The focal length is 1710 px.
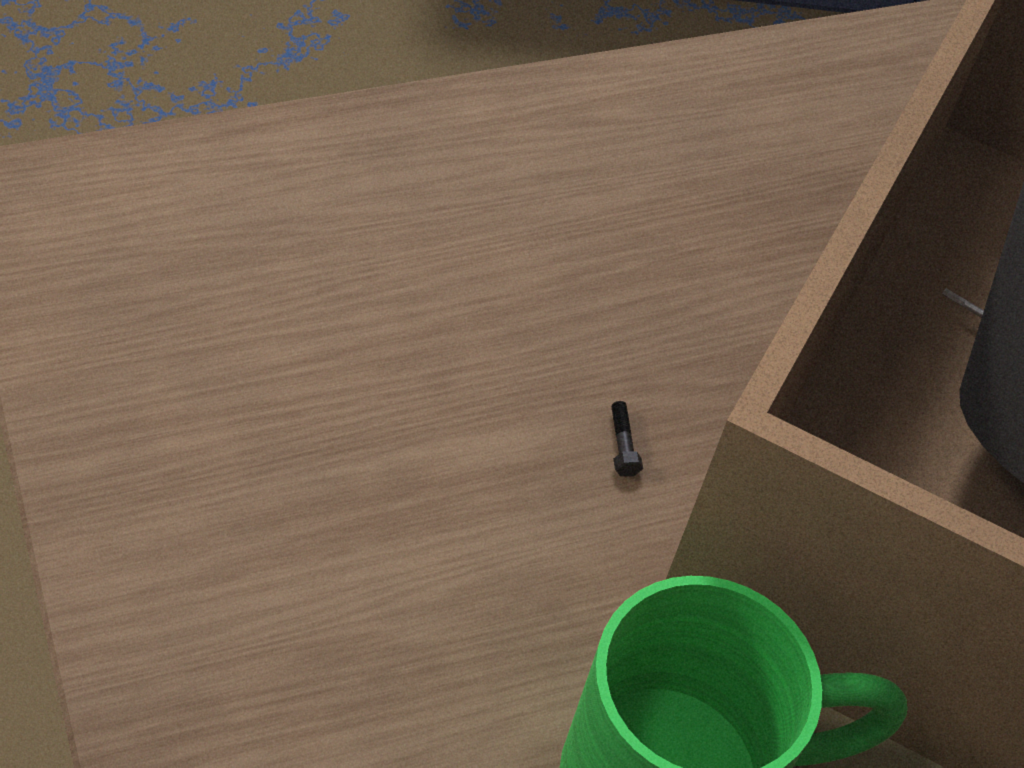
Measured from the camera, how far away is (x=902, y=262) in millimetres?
709

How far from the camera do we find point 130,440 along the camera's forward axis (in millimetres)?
617

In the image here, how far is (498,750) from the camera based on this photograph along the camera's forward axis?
56.3 centimetres

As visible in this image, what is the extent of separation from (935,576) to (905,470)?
142mm

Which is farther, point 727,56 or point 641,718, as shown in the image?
point 727,56

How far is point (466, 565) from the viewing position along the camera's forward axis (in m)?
0.603

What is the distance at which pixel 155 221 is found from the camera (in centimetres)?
67.9

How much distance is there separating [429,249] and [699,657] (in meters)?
0.215

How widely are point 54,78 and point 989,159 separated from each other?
1426mm

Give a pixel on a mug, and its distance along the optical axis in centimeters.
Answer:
[717, 687], 56.6 centimeters

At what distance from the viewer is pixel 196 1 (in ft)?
6.729

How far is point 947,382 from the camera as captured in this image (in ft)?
2.210

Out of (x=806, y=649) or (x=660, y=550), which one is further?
(x=660, y=550)

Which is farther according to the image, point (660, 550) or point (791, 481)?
point (660, 550)

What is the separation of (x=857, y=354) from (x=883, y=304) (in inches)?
1.19

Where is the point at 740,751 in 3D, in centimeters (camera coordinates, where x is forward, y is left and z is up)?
(56.8, -7.6, -12.2)

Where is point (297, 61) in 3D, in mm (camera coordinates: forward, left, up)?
(2012, 253, 380)

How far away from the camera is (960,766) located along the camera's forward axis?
0.573 m
